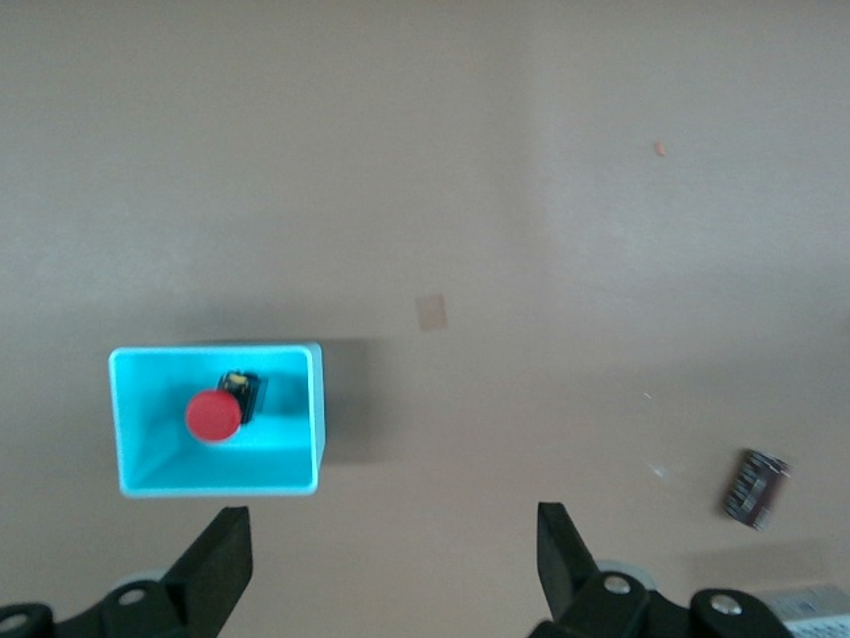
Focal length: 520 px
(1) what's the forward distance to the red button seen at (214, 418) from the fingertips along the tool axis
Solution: roughly 191 mm
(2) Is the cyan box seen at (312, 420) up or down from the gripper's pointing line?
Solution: down
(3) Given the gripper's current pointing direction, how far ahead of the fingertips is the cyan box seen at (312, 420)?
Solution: roughly 204 mm
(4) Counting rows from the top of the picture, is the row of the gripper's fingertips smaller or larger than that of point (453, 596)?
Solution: smaller
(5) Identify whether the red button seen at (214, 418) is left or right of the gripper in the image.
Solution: left
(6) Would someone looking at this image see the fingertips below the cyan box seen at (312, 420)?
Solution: yes
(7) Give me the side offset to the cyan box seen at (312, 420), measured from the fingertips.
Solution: 74 mm to the left
